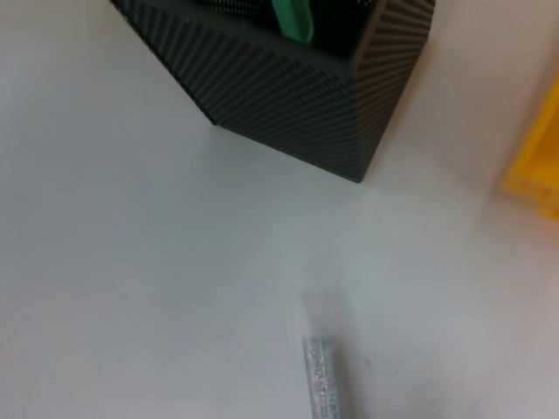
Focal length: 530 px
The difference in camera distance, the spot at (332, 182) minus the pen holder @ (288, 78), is 8.1 centimetres.
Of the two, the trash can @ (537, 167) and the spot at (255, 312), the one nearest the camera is the trash can @ (537, 167).
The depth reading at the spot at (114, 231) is 22.8 centimetres.
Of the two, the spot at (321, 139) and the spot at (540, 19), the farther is the spot at (540, 19).
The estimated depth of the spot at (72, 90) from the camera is 24.7 centimetres.
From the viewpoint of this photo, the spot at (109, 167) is 23.5 centimetres away.
